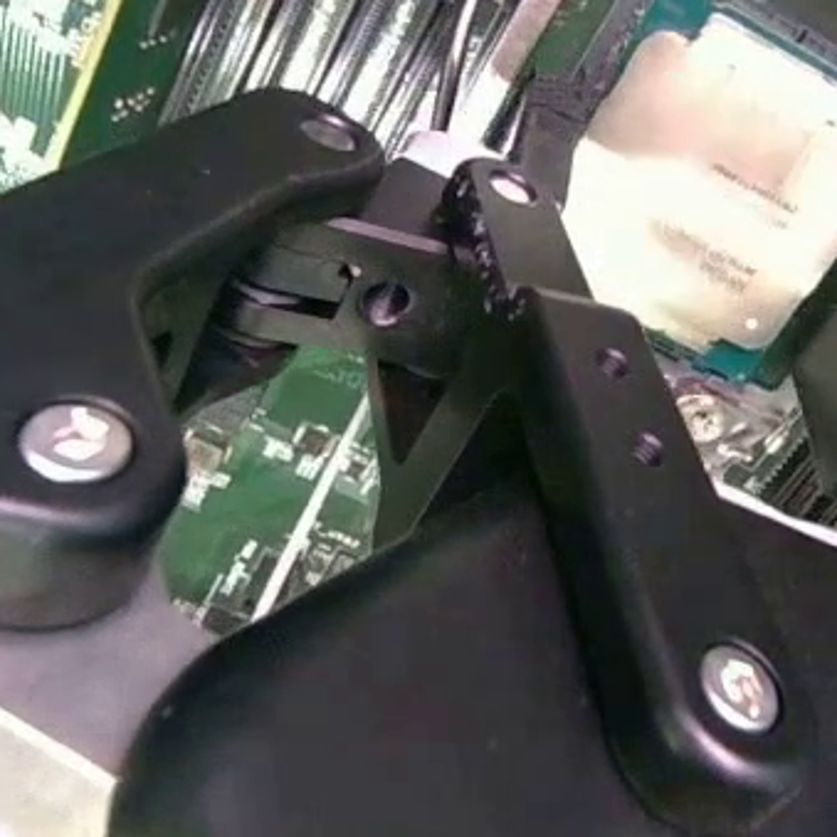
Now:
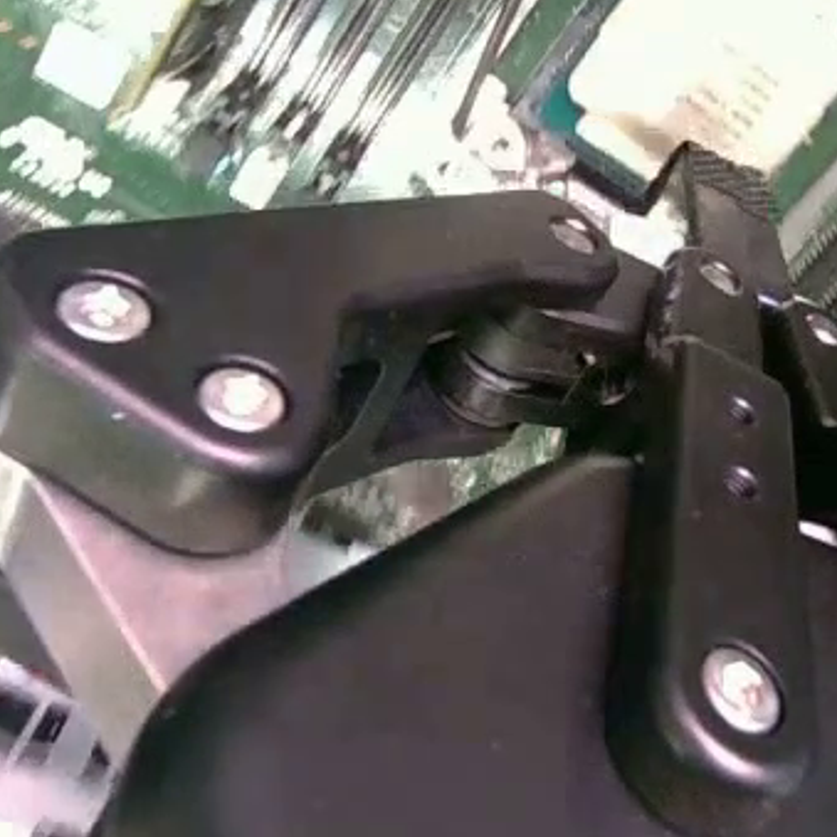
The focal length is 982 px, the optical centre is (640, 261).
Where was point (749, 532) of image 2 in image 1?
on the gripper
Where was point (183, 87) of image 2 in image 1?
hidden
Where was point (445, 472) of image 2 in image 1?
hidden
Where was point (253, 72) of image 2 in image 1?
hidden
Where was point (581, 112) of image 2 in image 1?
hidden
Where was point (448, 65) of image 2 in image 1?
hidden
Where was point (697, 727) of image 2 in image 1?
on the gripper
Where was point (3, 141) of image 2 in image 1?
out of view
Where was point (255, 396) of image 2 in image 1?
on the gripper
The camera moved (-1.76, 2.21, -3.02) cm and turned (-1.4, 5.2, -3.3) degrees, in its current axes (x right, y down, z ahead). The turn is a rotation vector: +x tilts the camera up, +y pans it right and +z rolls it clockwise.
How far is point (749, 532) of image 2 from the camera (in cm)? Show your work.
In image 1: it moves with the camera, so can't triangulate
Depth ≈ 8.0 cm
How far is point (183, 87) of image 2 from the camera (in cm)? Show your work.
In image 1: hidden, so can't triangulate
Depth ≈ 17.2 cm
